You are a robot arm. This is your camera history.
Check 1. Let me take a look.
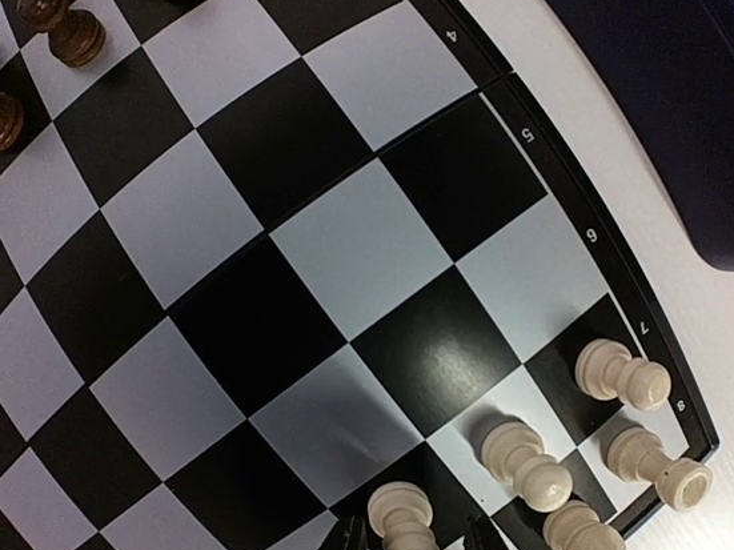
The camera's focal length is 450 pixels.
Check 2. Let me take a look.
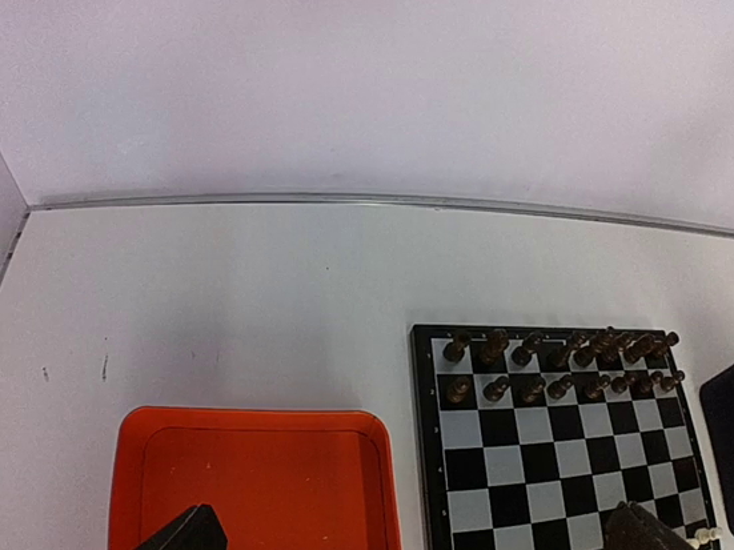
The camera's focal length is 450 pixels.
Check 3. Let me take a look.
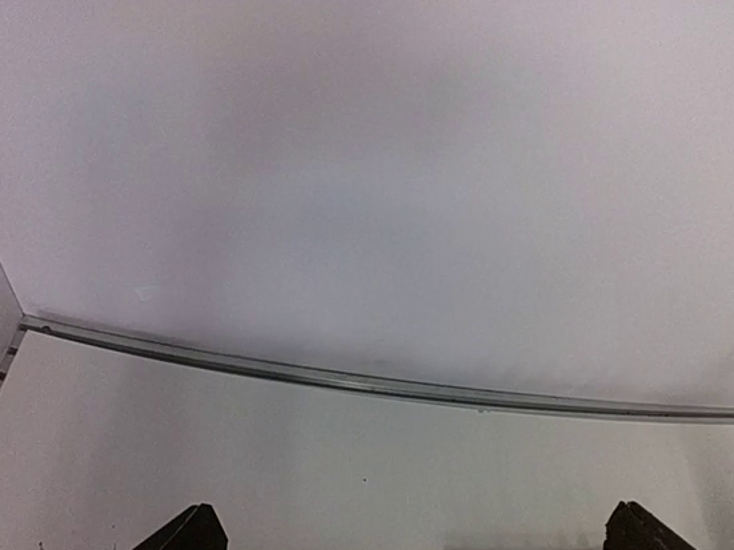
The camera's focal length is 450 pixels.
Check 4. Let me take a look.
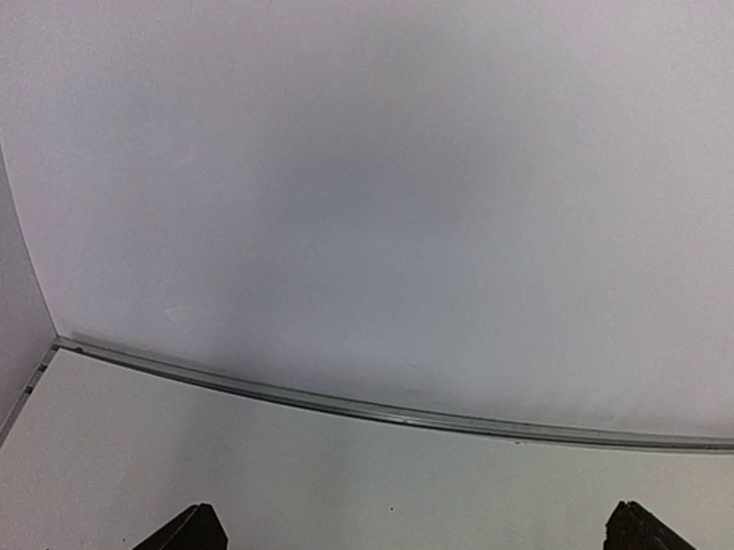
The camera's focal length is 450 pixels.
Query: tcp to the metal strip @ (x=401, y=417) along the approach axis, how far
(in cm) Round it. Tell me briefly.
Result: 28 cm along the approach axis.
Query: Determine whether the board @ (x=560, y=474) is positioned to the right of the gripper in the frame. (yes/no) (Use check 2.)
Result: yes
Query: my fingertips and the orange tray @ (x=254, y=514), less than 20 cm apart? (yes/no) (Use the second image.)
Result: no
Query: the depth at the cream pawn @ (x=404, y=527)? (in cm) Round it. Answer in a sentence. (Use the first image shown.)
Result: I'd say 10 cm.
